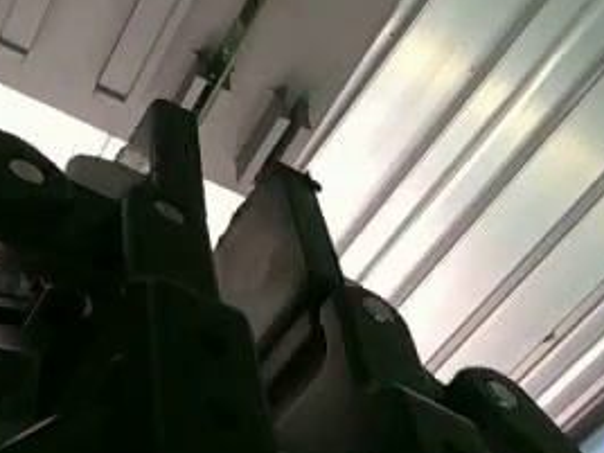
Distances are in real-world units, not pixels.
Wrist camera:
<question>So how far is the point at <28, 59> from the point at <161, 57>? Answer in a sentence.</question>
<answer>Between the point at <28, 59> and the point at <161, 57>, the distance is 5.4 cm.</answer>
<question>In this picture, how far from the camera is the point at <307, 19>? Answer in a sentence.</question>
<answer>From where the picture was taken, the point at <307, 19> is about 35.0 cm away.</answer>
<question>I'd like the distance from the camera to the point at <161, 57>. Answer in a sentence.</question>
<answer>The distance between the lens and the point at <161, 57> is 34.2 cm.</answer>
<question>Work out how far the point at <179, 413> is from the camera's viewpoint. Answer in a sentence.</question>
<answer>From where the picture was taken, the point at <179, 413> is about 8.2 cm away.</answer>
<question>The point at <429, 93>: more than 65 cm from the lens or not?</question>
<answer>no</answer>
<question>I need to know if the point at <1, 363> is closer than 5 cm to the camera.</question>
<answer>no</answer>
